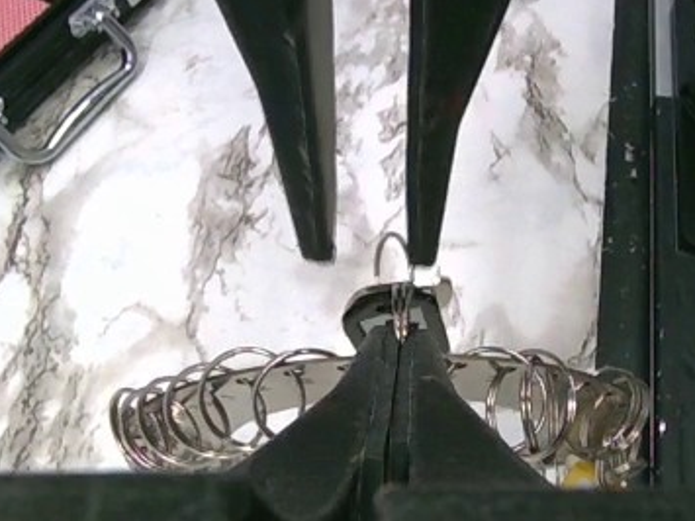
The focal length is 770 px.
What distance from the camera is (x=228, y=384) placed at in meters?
0.172

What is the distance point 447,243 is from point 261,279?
0.097 metres

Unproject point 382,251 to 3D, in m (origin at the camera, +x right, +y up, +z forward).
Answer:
(0.019, 0.005, 0.399)

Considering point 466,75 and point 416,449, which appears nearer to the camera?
point 416,449

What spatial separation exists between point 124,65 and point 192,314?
17.8cm

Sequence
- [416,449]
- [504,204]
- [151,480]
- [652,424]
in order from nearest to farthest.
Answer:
[151,480] < [416,449] < [652,424] < [504,204]

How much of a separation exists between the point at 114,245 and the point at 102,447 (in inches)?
4.33

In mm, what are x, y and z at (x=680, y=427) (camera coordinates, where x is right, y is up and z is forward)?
(151, -76, 335)

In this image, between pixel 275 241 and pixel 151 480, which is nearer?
pixel 151 480

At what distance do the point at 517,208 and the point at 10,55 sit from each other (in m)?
0.293

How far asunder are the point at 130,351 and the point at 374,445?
12.33 inches

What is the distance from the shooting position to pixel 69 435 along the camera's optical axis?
1.191ft

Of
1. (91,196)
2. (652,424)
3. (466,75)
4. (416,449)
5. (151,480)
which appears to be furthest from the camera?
(91,196)

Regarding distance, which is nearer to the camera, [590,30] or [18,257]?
[18,257]

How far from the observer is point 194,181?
437 mm

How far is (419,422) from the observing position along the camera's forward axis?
9.6 cm

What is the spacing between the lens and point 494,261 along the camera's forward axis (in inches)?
15.33

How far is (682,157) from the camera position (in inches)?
16.01

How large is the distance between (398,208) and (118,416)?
0.242 metres

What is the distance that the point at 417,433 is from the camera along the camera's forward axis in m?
0.092

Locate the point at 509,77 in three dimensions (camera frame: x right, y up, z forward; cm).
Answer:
(9.9, 11.1, 45.8)

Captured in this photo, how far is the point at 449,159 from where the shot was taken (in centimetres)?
13.1

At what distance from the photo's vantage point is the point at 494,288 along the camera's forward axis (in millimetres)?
381
